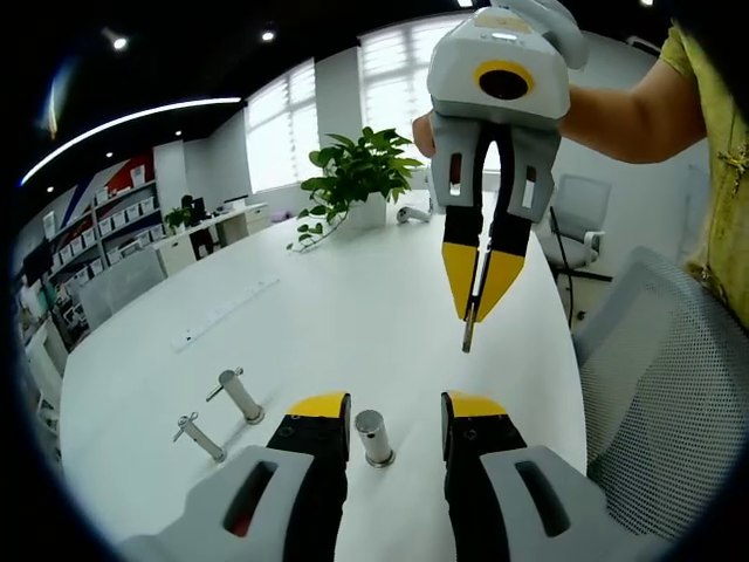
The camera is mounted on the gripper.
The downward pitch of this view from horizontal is 26 degrees.
